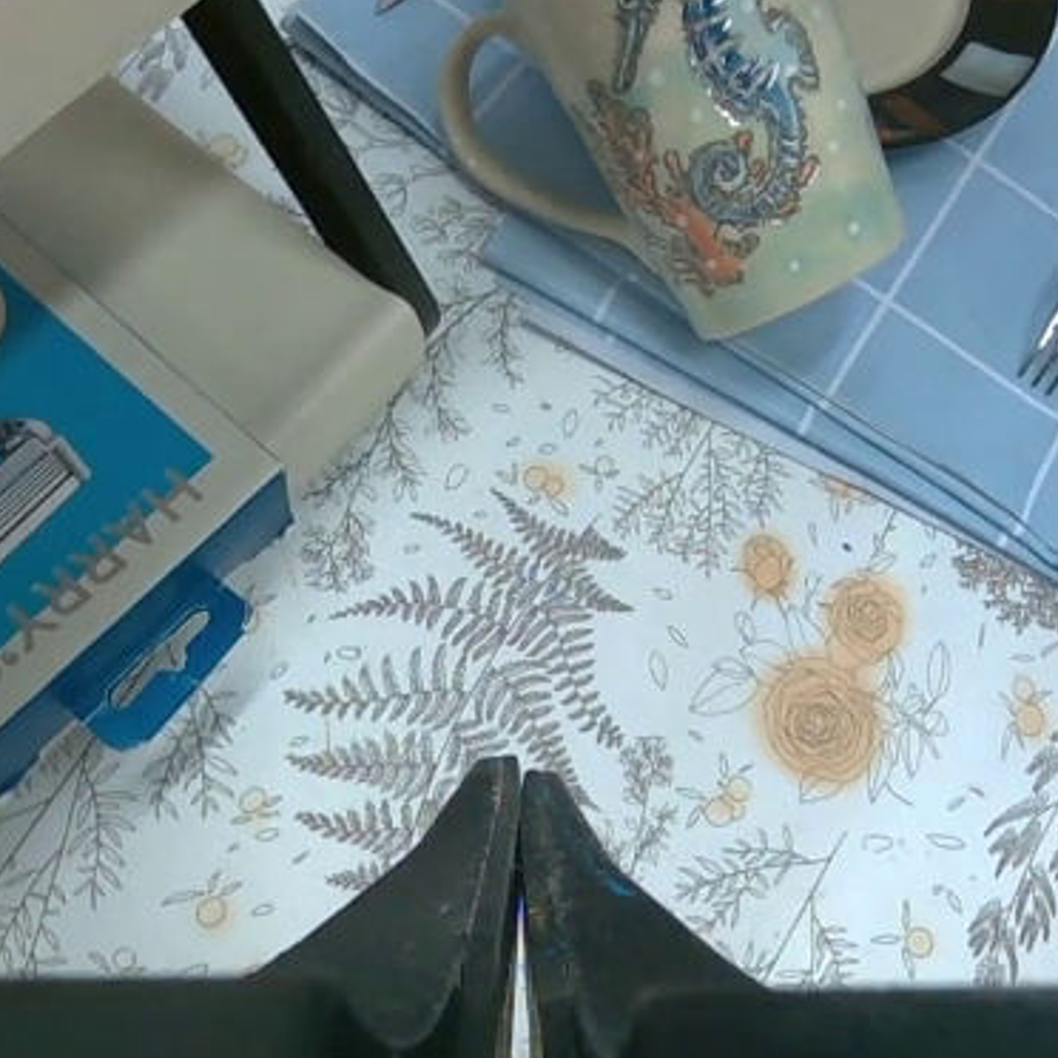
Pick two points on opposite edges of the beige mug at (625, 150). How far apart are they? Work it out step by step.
Actual size ≈ 14.5 cm
Edge pixels: (453, 150), (880, 150)
Size in the image = 880 - 453 = 427 px
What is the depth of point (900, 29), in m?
0.44
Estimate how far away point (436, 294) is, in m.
0.39
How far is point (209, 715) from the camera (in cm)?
33.5
